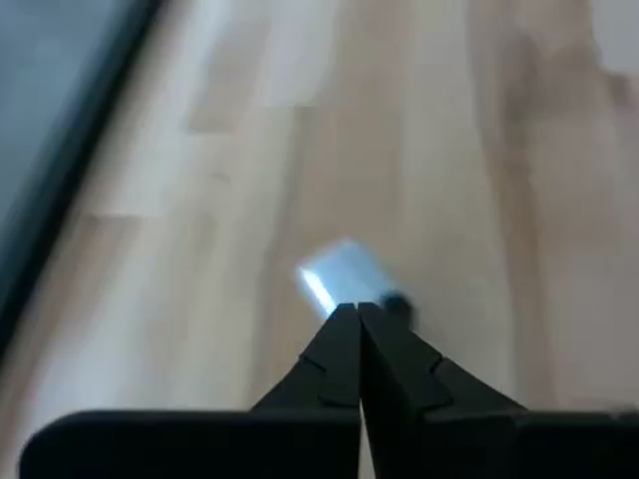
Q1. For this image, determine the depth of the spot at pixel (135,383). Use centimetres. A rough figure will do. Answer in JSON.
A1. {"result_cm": 18}

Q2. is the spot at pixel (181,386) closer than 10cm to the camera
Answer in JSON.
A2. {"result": false}

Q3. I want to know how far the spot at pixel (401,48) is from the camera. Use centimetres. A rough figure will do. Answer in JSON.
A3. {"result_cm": 23}

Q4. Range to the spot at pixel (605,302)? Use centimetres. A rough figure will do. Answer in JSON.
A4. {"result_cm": 15}

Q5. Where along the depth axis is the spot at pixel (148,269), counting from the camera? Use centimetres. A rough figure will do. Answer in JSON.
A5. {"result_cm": 21}

